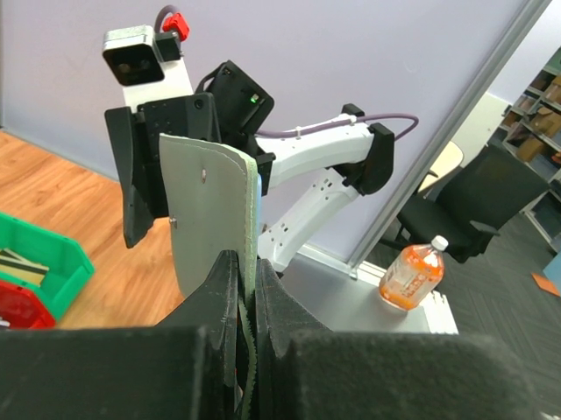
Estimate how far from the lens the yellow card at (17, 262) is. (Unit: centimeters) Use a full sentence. The yellow card at (17, 262) sits 60.4 cm from the camera.
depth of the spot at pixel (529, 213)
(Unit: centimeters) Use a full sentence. From the viewpoint of this photo, the spot at pixel (529, 213) is 505.0 cm away.
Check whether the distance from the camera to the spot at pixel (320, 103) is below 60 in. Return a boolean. true
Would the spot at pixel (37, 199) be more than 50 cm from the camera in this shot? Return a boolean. true
